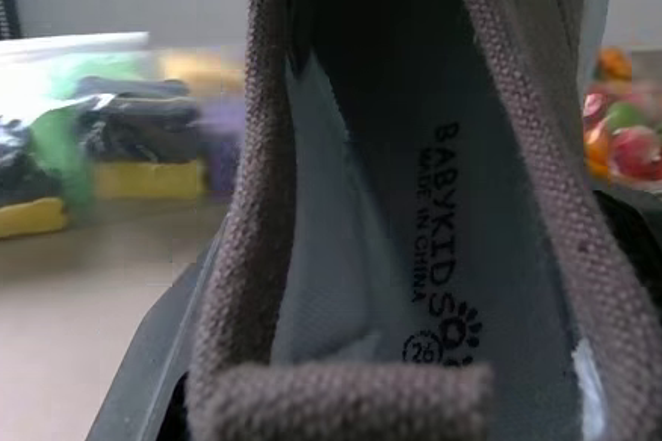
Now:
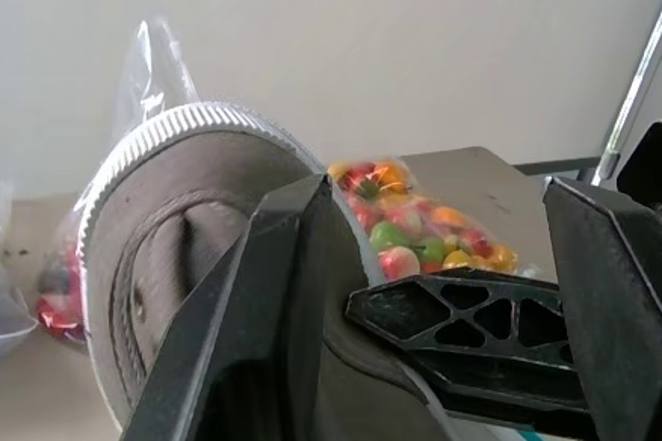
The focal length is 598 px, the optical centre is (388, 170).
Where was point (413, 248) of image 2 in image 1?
[652, 129]
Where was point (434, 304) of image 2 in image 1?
moved
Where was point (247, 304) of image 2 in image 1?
on the gripper
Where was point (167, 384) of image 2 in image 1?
on the gripper
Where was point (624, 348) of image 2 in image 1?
on the gripper
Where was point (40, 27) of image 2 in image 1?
out of view
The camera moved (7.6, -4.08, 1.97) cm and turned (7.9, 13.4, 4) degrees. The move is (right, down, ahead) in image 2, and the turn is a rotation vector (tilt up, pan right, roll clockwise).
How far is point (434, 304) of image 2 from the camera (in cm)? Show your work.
In image 1: it moved, so can't triangulate
Estimated depth ≈ 12.2 cm
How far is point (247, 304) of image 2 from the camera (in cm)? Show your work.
In image 1: it moves with the camera, so can't triangulate
Estimated depth ≈ 6.7 cm
